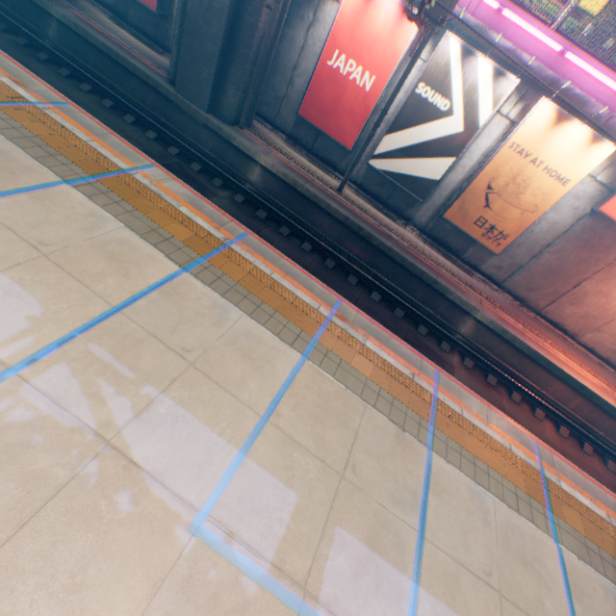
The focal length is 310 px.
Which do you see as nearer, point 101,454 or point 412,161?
point 101,454

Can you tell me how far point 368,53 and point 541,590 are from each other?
14.5 m

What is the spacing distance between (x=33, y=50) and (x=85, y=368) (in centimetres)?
1466

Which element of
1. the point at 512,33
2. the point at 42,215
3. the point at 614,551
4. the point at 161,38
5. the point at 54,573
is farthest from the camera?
the point at 161,38

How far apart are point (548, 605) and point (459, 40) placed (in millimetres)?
13823

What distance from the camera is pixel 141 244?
20.0 feet

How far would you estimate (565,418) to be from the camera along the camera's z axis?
35.6 feet

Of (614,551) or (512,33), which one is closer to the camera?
(614,551)

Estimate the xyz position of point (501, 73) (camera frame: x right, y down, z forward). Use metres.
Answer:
(5.95, -7.19, 9.45)

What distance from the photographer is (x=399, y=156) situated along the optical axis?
11.7 metres

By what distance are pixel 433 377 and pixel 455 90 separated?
30.6 ft

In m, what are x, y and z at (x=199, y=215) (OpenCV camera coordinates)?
(-2.67, -2.29, 7.61)

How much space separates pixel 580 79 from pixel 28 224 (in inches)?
591

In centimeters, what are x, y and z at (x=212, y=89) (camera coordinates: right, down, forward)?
(-349, -794, 1121)

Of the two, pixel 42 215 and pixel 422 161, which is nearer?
pixel 42 215

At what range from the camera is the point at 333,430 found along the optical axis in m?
5.34

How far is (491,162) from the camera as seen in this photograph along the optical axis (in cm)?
1067

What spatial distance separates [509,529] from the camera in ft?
18.5

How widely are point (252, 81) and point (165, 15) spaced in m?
5.88

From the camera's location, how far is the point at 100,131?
801 cm

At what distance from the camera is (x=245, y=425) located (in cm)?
471

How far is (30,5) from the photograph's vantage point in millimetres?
12281

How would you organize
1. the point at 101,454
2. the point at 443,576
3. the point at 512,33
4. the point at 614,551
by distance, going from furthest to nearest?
the point at 512,33 > the point at 614,551 > the point at 443,576 > the point at 101,454
